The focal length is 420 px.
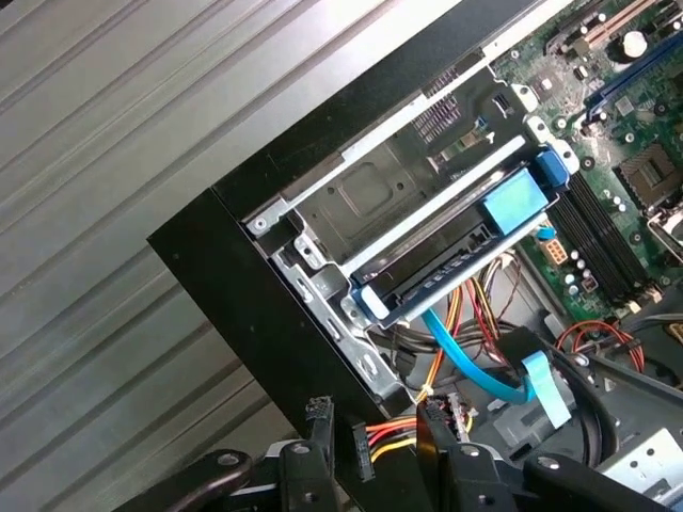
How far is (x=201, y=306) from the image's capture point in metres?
0.179

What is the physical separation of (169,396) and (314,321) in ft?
0.780

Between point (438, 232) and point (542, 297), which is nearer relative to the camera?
point (438, 232)

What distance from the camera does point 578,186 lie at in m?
0.338

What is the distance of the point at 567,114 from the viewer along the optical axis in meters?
0.340

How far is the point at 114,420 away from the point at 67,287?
0.120 m

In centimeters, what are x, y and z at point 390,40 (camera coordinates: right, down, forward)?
(4.0, -18.4, 34.8)

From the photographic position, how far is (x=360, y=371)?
0.188 metres

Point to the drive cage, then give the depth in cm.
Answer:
[374, 197], 35.2 cm

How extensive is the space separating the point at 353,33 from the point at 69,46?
0.229 meters

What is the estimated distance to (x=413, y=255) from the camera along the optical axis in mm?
202

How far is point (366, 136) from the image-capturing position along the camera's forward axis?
0.603 ft

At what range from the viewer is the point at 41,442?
1.162 feet

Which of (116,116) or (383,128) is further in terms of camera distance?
(116,116)

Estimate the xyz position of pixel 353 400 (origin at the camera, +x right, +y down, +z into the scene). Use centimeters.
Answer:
(0.5, 6.1, 18.4)

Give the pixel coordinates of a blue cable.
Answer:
[471, 364]

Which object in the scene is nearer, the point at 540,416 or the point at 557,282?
the point at 540,416

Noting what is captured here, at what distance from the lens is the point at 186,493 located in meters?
0.087

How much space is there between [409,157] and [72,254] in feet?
0.955
